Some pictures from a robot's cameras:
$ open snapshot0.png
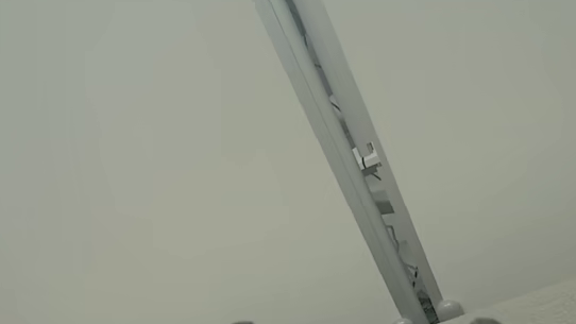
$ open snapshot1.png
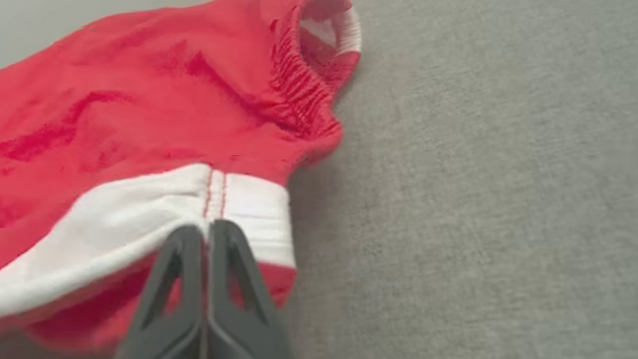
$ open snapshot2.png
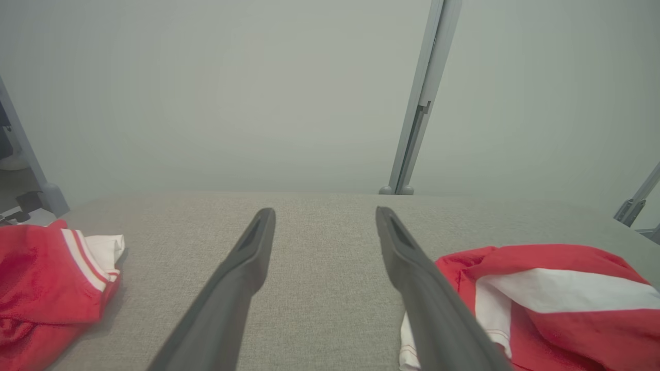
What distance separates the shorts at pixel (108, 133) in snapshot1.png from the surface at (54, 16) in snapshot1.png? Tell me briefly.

Around 21.7 inches, point to point.

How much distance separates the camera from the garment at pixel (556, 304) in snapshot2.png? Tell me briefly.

It's roughly 8.5 inches from the lens.

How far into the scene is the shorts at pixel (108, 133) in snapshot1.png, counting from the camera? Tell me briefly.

About 9.8 inches.

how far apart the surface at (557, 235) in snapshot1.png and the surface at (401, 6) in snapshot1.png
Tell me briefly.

Just about 6.1 inches.

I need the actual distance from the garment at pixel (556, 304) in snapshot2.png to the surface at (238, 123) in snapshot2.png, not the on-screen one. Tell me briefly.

Straight line: 26.9 inches.

